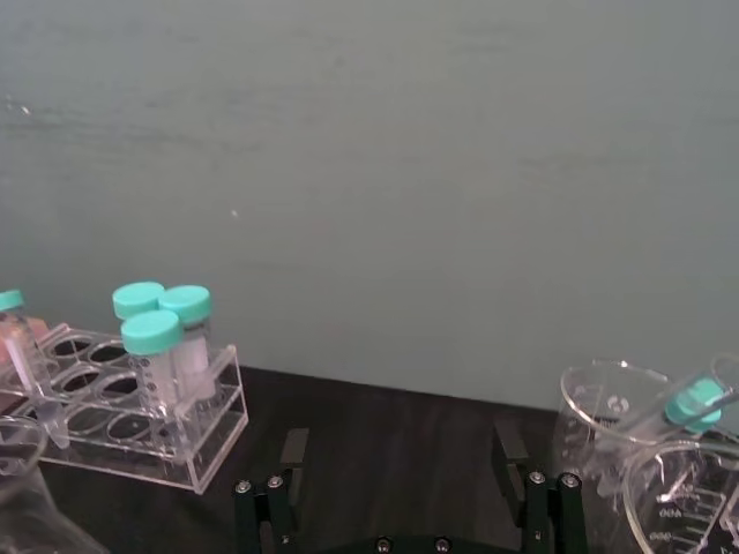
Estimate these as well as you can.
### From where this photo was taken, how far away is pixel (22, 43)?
51 cm.

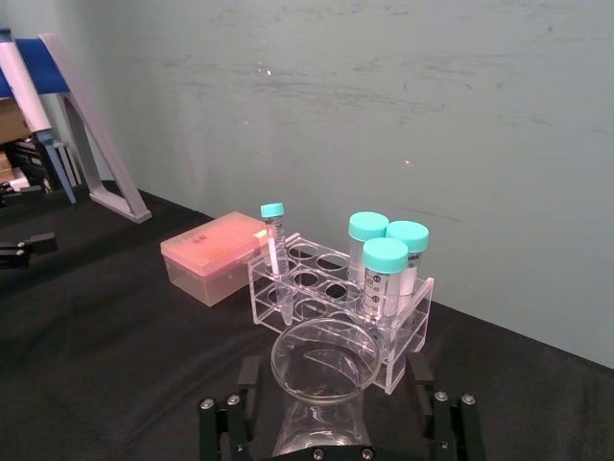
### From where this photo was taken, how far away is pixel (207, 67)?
90 cm.

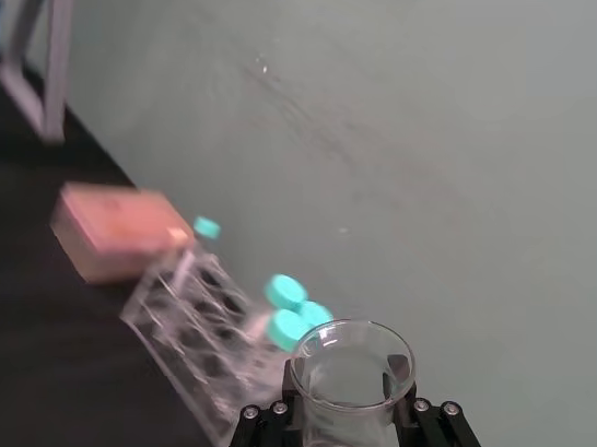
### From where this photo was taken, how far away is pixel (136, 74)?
101 cm.

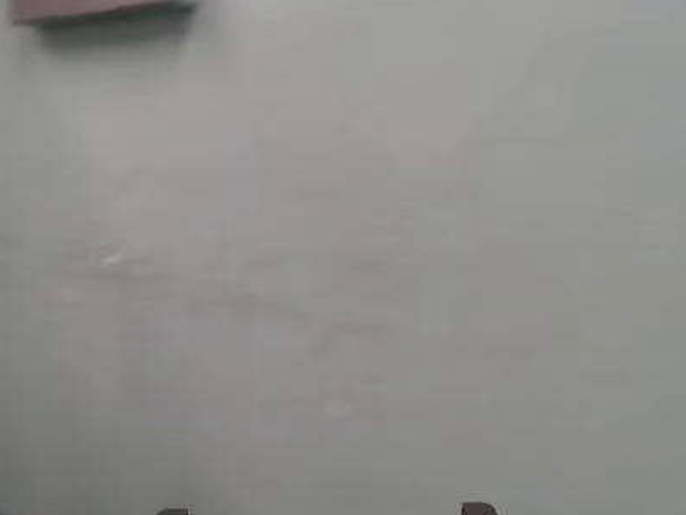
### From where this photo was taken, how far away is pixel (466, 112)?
53 cm.

